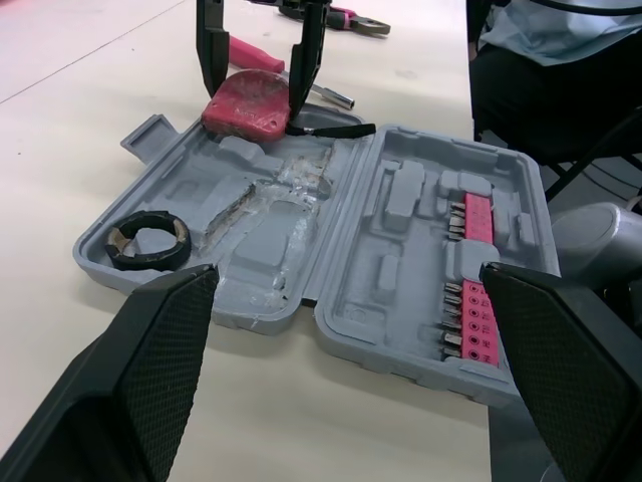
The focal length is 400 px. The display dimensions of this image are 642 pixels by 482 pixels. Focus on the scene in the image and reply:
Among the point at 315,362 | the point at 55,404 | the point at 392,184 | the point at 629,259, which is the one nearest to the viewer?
the point at 55,404

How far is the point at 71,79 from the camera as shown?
368 mm

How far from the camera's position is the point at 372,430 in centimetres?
16.7

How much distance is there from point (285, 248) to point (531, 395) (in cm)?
16.2

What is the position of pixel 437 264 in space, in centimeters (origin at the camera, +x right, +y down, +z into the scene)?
(6.8, 1.3, 22.1)

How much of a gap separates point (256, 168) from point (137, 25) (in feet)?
1.121

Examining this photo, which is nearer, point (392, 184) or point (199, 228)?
point (199, 228)

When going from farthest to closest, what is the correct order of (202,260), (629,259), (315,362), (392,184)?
(629,259) > (392,184) > (202,260) > (315,362)

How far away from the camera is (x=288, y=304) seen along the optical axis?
190mm

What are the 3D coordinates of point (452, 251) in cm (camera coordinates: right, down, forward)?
(7.6, 0.6, 22.2)

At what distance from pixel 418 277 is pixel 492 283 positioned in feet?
0.400

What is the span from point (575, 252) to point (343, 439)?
30.6 cm

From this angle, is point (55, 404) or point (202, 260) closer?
point (55, 404)

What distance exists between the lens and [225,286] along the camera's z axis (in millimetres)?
205

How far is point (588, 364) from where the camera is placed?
0.201 feet

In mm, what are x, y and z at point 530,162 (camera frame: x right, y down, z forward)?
(154, -57, 282)

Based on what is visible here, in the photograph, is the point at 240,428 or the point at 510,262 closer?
the point at 240,428

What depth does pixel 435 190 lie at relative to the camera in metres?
0.266

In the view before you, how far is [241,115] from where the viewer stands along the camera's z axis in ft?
0.926

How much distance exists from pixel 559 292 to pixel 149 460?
7.7 centimetres

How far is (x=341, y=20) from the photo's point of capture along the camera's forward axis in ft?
1.686

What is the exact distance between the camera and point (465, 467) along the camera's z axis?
15.9 cm

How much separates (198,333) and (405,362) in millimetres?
107
